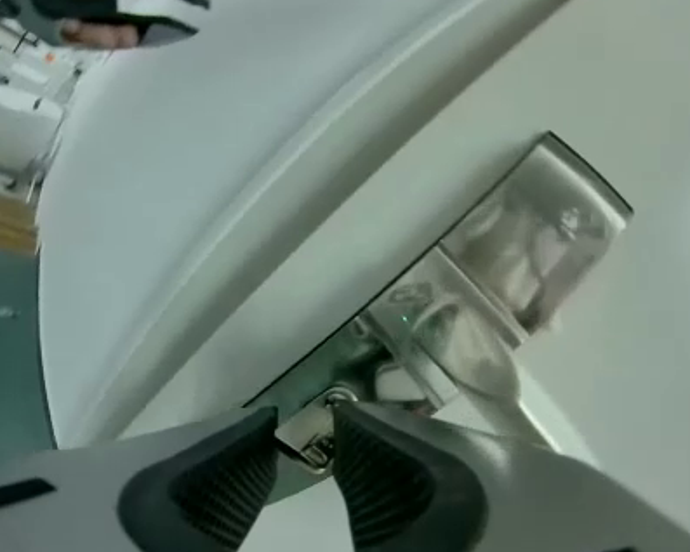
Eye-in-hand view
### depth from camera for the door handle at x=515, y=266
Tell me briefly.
Approximately 13.7 cm.

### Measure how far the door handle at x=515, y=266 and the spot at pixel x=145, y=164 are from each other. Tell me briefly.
approx 46.6 cm

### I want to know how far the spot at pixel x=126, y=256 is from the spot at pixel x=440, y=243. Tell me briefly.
About 43.2 cm apart.

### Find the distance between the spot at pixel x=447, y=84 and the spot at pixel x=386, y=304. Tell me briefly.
approx 19.4 cm

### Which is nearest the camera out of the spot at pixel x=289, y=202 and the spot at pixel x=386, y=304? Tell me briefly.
The closer one is the spot at pixel x=386, y=304.

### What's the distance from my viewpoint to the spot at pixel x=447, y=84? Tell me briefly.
It's 19.3 cm away.

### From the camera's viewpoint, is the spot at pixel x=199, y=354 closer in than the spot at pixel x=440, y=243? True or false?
False

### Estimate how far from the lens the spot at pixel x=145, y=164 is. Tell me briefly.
31.4 cm, roughly.

